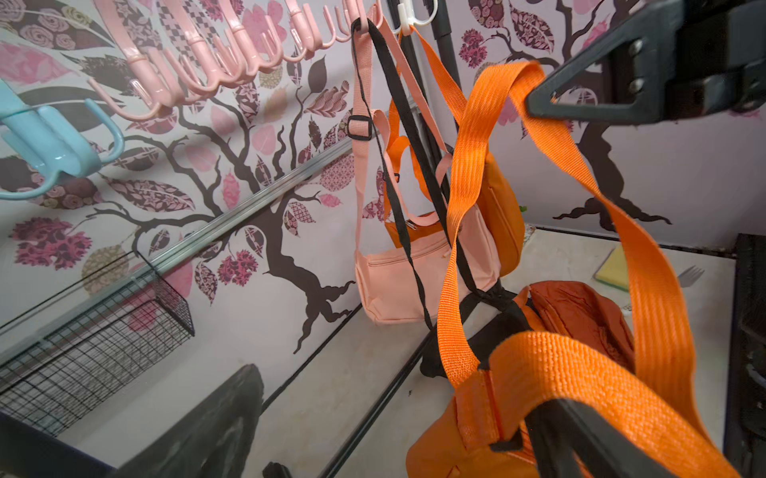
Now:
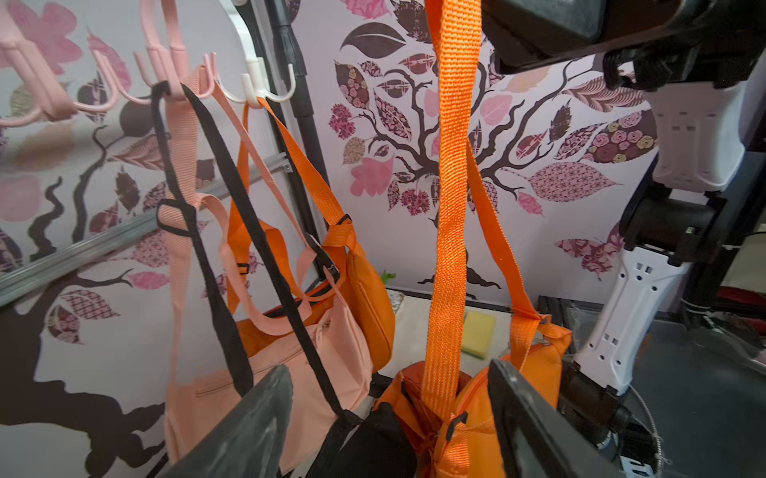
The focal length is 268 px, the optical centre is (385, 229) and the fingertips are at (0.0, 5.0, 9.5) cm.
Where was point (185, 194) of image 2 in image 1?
[365, 110]
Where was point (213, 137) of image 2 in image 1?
[385, 58]
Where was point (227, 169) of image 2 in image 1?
[393, 81]
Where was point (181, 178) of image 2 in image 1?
[362, 95]
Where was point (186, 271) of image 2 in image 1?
[365, 166]
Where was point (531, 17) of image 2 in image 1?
out of view
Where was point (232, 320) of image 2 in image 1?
[397, 202]
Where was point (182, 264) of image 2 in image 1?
[362, 161]
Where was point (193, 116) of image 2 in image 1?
[371, 45]
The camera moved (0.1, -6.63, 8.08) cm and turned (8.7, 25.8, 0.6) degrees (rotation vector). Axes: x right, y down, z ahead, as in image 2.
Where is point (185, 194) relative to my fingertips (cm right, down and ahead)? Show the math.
Same point in image 1: (365, 110)
Lens distortion: small, but non-square pixels can throw off triangulation
Estimated depth ~ 24.9 cm
Right of the camera ~ -18.6 cm
Down from the camera ~ -3.1 cm
Offset = (right, down, depth) - fingertips = (-18.6, -3.1, 24.9) - (0.0, 5.0, 9.5) = (-18.6, -8.1, 15.4) cm
Between the fingers? no
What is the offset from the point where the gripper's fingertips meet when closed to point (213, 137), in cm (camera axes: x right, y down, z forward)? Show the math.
Same point in image 1: (385, 58)
Lens distortion: small
With the camera's turn undone = (385, 58) rotated by (-8.7, -25.8, -0.6) degrees = (259, 97)
Shift in x = 259 - 213 = 46 px
Pixels from centre = 259 - 385 = -126 px
Depth = (focal length * move right - pixels from centre * move ahead) / shift = (268 * 0.1 - (-126) * 8.08) / 46 = (26.8 - (-1018.08)) / 46 = 1044.88 / 46 = 22.7 cm
Right of the camera ~ -14.6 cm
Down from the camera ~ -7.4 cm
Offset = (right, down, depth) - fingertips = (-14.6, -7.4, 22.7) - (0.0, 5.0, 9.5) = (-14.6, -12.4, 13.2) cm
Between the fingers? no
